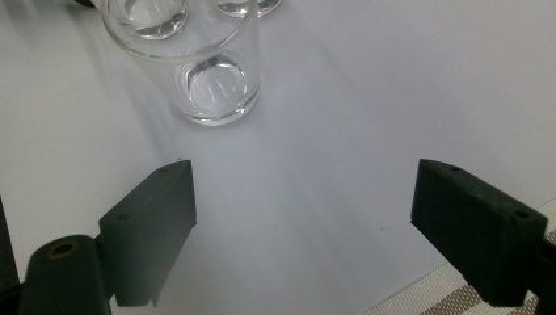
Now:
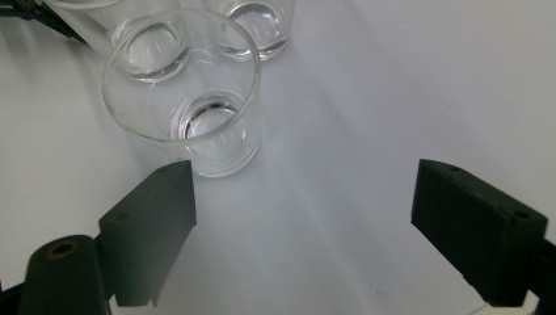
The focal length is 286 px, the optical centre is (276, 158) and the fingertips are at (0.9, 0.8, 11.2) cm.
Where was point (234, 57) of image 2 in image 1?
[232, 15]
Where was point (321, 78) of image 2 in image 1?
[319, 30]
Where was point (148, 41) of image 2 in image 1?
[147, 2]
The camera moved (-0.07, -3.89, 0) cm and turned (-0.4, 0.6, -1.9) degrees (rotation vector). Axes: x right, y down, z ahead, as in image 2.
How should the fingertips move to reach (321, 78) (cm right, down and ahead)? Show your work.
Same point in image 1: (319, 30)
Lens distortion: small
Without the rotation = (319, 30) rotated by (0.4, -0.6, 1.9) degrees = (320, 29)
Shift in y = 29 − 78 = -49 px
Pixels from centre = 29 − 158 = -129 px
Depth = (focal length × move down − pixels from centre × move ahead) / shift = (286 × (-3.89) − (-129) × 0) / (-49) = (-1112.54 − 0) / (-49) = -1112.54 / (-49) = 22.7 cm
Right of the camera = (x − centre x) × depth / focal length = (321 − 276) × 22.7 / 286 = 3.6 cm
Down from the camera = (y − centre y) × depth / focal length = (78 − 158) × 22.7 / 286 = -6.3 cm
Offset = (right, down, depth) − fingertips = (3.6, -6.3, 22.7) − (0.9, 0.8, 11.2) = (2.7, -7.1, 11.5) cm
Between the fingers? no
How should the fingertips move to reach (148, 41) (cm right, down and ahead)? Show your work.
Same point in image 1: (147, 2)
Lens distortion: small
Without the rotation = (147, 2) rotated by (0.4, -0.6, 1.9) degrees = (148, -6)
Shift in y = -6 − 41 = -47 px
Pixels from centre = -6 − 158 = -164 px
Depth = (focal length × move down − pixels from centre × move ahead) / shift = (286 × (-3.89) − (-164) × 0) / (-47) = (-1112.54 − 0) / (-47) = -1112.54 / (-47) = 23.7 cm
Right of the camera = (x − centre x) × depth / focal length = (148 − 276) × 23.7 / 286 = -10.6 cm
Down from the camera = (y − centre y) × depth / focal length = (41 − 158) × 23.7 / 286 = -9.7 cm
Offset = (right, down, depth) − fingertips = (-10.6, -9.7, 23.7) − (0.9, 0.8, 11.2) = (-11.5, -10.5, 12.5) cm
Between the fingers? no
